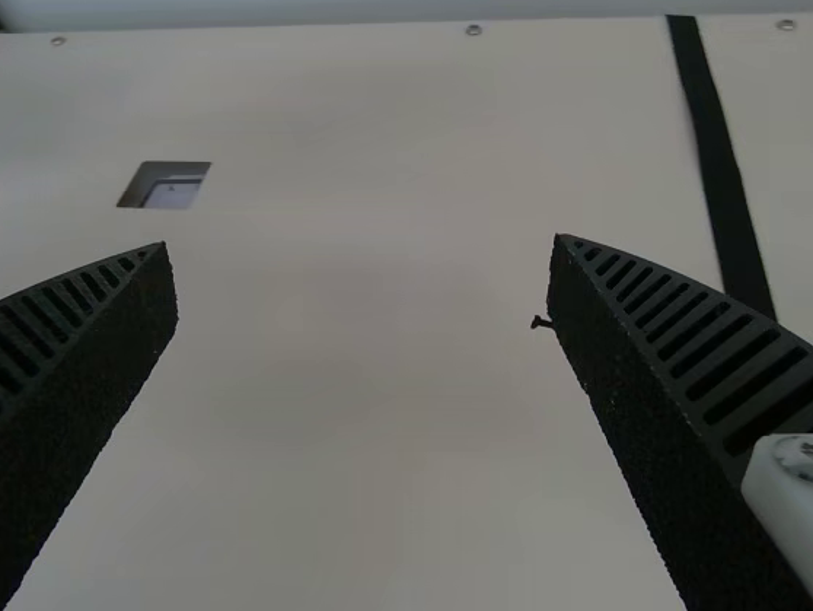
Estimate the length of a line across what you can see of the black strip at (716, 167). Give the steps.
Physical span ≈ 2.5 cm
Endpoints: (701, 172), (736, 163)
Apparent span = √((736 - 701)² + (172 - 163)²) = 36 px
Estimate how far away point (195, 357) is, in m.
0.343
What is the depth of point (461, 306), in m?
0.342
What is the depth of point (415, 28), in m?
0.538
